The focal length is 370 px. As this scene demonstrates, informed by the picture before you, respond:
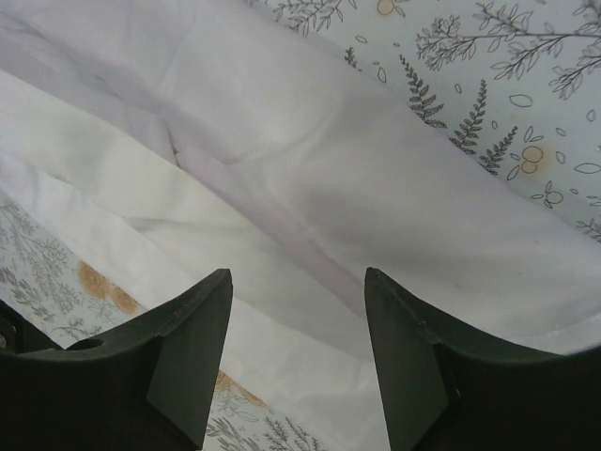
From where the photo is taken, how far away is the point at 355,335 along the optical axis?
0.762 ft

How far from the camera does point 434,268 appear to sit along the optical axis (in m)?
0.199

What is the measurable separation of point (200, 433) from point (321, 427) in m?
0.204

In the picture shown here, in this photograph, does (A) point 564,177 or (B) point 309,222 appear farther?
(B) point 309,222

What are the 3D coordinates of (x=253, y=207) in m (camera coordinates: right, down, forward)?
(-0.031, -0.014, 0.238)

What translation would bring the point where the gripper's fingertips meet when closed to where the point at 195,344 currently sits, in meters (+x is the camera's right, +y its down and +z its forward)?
(-0.027, 0.012, -0.050)

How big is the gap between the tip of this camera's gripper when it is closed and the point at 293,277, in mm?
85

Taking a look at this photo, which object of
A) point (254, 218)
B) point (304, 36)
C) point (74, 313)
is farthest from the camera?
point (74, 313)

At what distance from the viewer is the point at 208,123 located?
248mm

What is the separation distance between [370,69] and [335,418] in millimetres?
241

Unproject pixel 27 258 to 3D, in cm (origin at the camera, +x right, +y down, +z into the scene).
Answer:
(-28.5, 3.0, 38.1)

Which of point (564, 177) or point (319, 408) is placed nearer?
point (564, 177)

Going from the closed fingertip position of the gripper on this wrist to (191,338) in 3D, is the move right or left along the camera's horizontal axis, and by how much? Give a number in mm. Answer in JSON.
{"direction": "left", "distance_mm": 27}

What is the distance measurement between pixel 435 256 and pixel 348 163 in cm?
6.8

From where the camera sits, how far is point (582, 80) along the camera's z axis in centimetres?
16.6

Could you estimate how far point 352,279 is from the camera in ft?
0.739

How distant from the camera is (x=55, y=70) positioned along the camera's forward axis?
0.284m

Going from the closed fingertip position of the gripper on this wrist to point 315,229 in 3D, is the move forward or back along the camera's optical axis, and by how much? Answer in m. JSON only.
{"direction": "forward", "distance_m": 0.075}

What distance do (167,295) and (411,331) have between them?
0.254 meters

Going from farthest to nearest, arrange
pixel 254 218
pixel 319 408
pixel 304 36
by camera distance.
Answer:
1. pixel 319 408
2. pixel 254 218
3. pixel 304 36

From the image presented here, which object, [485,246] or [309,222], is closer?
[485,246]

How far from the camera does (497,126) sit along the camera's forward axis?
18.4 centimetres

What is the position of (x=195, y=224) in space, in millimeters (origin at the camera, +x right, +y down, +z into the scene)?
(-69, -4, 241)

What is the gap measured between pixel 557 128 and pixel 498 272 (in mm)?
74

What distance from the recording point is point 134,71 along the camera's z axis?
0.857ft

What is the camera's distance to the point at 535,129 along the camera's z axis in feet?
0.584

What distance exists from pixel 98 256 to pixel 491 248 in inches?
11.72
